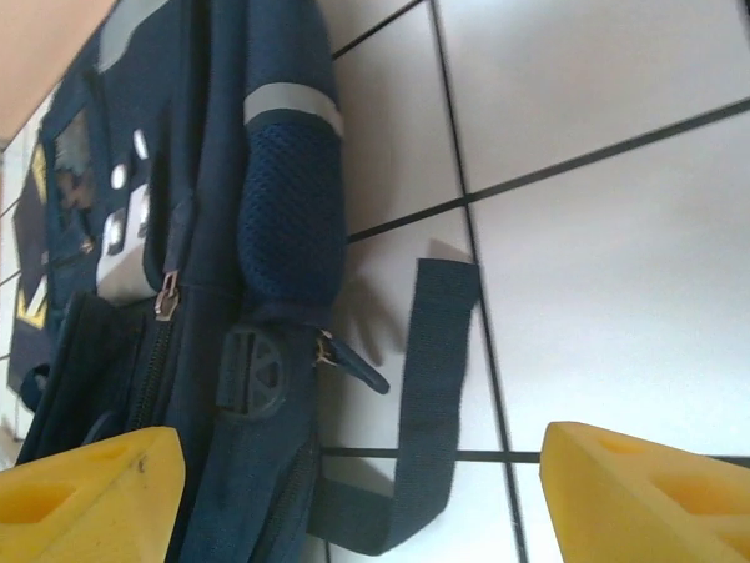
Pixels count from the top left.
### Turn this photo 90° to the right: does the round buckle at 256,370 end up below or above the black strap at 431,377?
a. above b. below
a

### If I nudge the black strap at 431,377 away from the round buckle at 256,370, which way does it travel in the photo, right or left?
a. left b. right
b

